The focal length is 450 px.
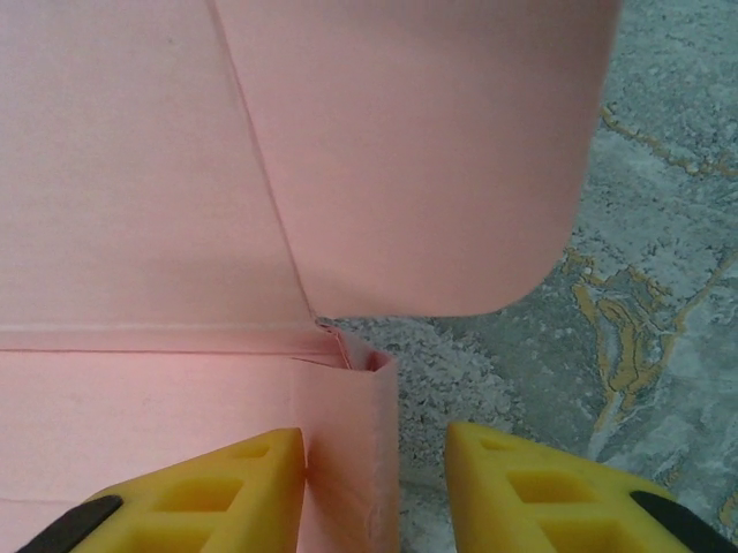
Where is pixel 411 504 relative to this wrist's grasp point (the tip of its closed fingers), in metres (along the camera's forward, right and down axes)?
(0.019, 0.009, 0.021)

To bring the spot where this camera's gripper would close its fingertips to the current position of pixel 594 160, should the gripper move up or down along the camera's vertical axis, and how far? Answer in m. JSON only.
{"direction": "up", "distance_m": 0.065}

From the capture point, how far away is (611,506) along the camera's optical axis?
0.060 m

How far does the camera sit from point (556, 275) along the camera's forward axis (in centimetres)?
11.2

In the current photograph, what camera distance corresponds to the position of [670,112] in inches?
4.36

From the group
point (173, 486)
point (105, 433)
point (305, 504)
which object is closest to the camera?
point (173, 486)

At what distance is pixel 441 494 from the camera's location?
11.1cm

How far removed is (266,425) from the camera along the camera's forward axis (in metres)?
0.113

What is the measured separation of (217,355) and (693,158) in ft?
0.420

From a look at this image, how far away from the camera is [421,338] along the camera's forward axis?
11.5 cm

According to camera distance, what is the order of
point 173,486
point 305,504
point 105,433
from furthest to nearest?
point 105,433
point 305,504
point 173,486

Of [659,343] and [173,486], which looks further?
[659,343]

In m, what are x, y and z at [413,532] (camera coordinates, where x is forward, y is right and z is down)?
(0.111, 0.011, 0.064)

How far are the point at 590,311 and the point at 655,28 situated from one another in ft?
0.243

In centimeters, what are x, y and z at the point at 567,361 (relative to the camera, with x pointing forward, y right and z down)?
(11.0, 4.8, 2.1)

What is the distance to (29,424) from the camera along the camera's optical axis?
4.88 inches

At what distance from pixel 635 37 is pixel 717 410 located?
3.69 inches

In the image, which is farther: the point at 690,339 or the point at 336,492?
the point at 690,339

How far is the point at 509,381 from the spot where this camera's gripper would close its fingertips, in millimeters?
39

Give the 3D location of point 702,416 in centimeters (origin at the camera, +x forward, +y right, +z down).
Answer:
(10.4, 7.8, 3.3)

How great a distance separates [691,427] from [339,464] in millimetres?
83

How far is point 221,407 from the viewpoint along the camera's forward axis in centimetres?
11.5

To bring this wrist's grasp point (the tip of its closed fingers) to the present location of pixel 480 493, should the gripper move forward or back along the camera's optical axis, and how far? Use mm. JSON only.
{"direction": "back", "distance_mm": 26}

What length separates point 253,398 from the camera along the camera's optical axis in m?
0.113

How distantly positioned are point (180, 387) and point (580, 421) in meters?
0.101
